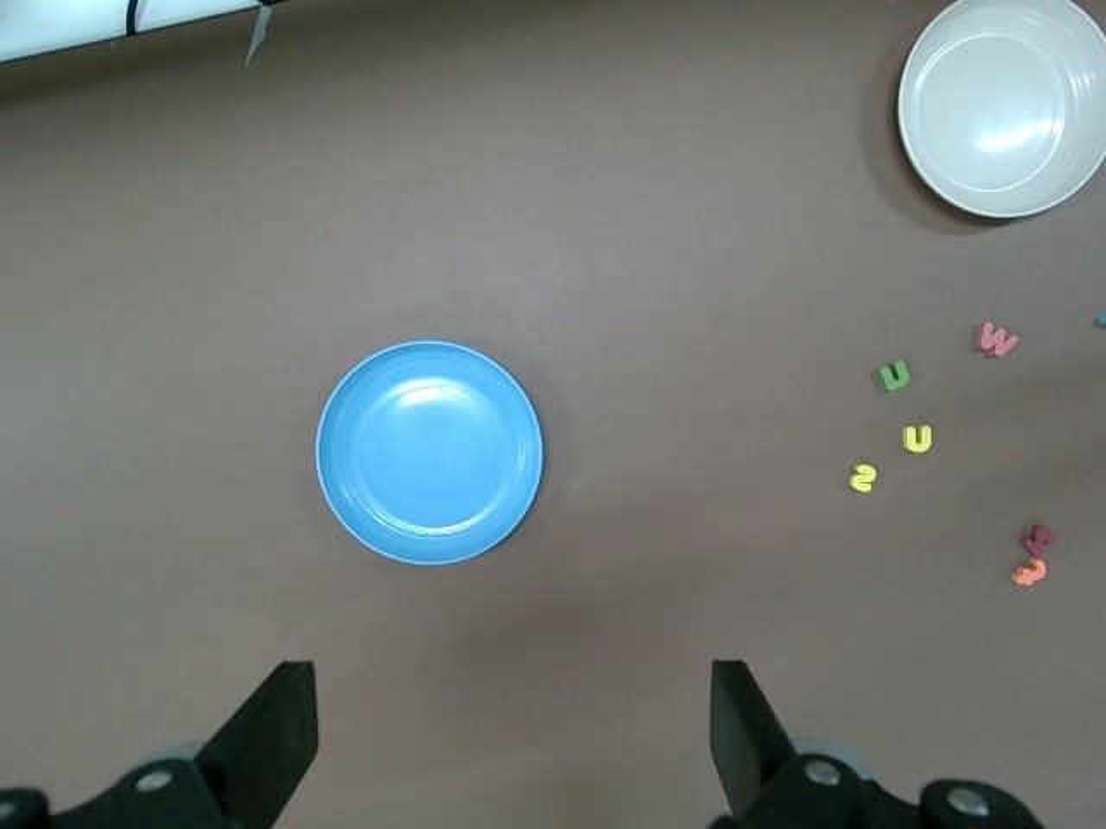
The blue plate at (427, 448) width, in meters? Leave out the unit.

0.196

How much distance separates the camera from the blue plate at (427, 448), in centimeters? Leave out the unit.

60.5

